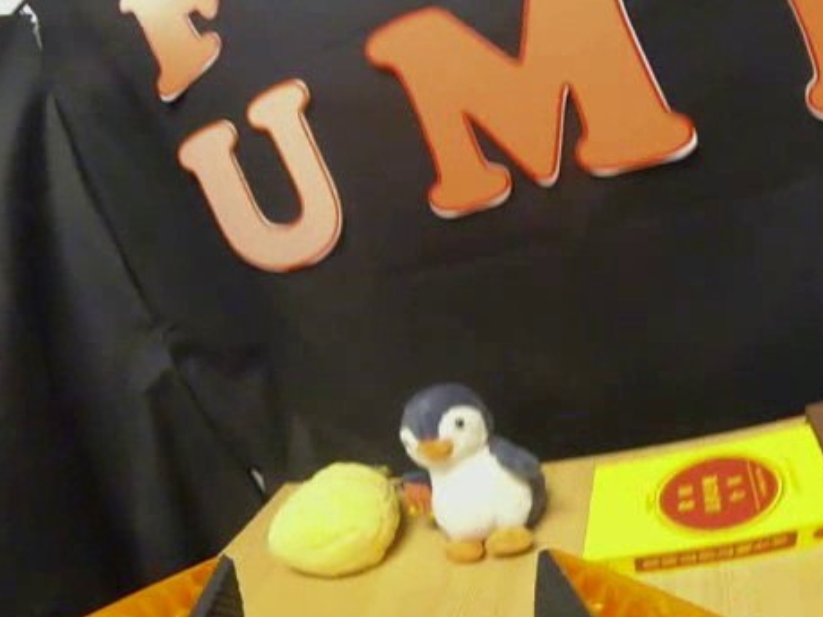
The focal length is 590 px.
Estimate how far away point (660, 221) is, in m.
0.650
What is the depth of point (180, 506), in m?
1.075
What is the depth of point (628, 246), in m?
0.682
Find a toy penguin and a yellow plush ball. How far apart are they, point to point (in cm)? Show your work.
Toy penguin: pixel (474, 472), depth ≈ 60.9 cm
Yellow plush ball: pixel (336, 519), depth ≈ 63.0 cm
Offset across the image ≈ 16.6 cm
Depth offset = 63.0 - 60.9 = 2.1 cm
Distance = √(offset across the image² + depth offset²) = √(16.6² + 2.1²) = 16.7 cm
